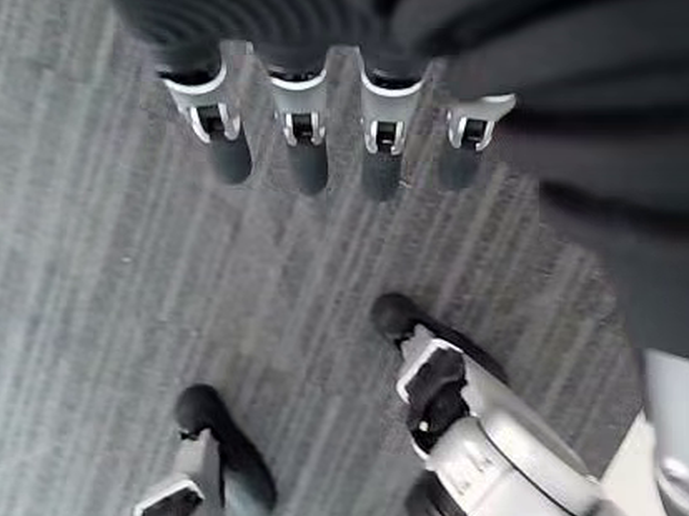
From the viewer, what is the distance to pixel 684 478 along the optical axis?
3.85 inches

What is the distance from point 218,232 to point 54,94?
0.223 metres

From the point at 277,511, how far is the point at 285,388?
6.96 inches

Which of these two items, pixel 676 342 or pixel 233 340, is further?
pixel 233 340

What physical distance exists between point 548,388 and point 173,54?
0.626m

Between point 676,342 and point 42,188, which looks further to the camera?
point 42,188

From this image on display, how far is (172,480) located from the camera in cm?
52.9

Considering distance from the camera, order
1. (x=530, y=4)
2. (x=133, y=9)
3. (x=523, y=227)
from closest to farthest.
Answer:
(x=530, y=4)
(x=133, y=9)
(x=523, y=227)

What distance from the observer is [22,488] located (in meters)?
0.702

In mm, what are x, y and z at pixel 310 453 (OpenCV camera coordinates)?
(-44, 253, 659)

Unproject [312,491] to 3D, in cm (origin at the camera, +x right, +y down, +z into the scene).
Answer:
(-4.3, 30.8, 66.7)

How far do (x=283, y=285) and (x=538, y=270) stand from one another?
0.303 metres

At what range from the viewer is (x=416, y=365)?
466 mm

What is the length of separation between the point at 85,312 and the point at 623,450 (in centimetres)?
70.2

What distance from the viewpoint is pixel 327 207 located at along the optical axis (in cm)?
60.0

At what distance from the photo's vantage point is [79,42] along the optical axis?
598 mm

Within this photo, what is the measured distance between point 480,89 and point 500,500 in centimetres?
26.5

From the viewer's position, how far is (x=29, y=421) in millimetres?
688

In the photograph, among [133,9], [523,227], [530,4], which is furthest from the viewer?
[523,227]

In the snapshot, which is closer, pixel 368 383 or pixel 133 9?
pixel 133 9

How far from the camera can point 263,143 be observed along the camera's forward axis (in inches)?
23.48

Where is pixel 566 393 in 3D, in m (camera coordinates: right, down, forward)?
(0.279, 0.171, 0.621)

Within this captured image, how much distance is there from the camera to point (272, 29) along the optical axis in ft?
0.255
